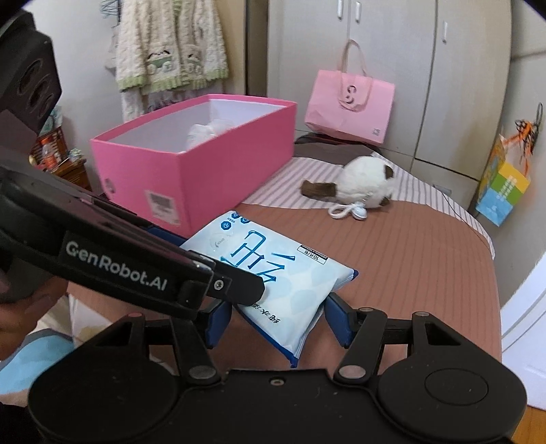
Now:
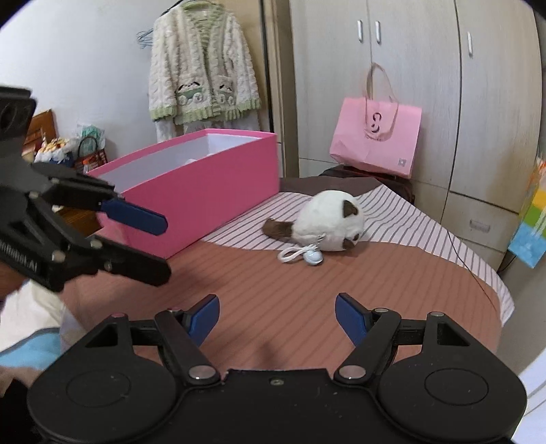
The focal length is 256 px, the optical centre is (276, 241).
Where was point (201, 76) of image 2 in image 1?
[171, 44]
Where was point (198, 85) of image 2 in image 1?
[168, 54]
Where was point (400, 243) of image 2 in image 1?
[413, 201]
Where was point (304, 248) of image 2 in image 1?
[351, 205]
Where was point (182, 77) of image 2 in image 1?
[152, 45]
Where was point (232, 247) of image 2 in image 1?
[280, 207]
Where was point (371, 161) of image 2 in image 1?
[346, 130]
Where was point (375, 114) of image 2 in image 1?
[350, 87]
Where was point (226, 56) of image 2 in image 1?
[196, 25]
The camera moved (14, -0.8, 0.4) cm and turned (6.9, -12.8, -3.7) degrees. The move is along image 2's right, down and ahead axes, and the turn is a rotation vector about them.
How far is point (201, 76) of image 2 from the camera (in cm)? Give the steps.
Match in image 1: (171, 44)
Lens distortion: too large to triangulate
Depth by eye: about 95.3 cm
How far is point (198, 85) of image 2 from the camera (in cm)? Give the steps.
Match in image 1: (168, 54)
Lens distortion: too large to triangulate
Depth by eye: about 96.5 cm
